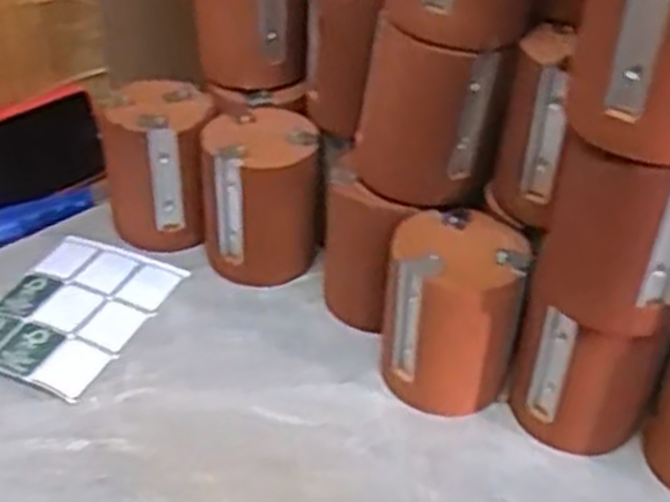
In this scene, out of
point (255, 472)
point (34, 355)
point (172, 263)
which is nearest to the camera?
point (255, 472)

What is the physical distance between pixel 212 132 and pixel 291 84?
77 millimetres

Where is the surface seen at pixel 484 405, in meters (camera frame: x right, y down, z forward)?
(0.092, 0.095, 0.577)

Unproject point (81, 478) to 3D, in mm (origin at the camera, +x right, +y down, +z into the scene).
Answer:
(-140, 126, 519)

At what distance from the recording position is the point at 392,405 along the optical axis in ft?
1.874

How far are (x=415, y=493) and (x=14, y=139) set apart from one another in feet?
1.344

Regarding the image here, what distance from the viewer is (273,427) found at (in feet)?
1.806

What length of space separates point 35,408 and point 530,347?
11.51 inches

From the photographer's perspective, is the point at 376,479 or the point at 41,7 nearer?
the point at 376,479

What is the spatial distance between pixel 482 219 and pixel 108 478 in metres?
0.260

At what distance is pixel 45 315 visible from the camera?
61.3 centimetres

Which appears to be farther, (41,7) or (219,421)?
(41,7)

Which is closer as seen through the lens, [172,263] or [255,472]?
[255,472]

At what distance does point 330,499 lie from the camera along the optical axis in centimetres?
51.4

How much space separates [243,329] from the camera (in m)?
0.617

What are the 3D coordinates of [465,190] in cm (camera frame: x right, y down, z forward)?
(8.0, -3.7, 57.7)

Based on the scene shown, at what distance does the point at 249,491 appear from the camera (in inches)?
20.24

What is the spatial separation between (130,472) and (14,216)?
0.842ft

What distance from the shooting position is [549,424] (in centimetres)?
56.1

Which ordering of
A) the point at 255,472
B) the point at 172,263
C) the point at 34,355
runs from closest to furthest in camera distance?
the point at 255,472, the point at 34,355, the point at 172,263

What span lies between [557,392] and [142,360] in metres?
0.254

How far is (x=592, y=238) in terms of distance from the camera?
0.466 metres

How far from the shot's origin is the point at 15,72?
69.5 centimetres
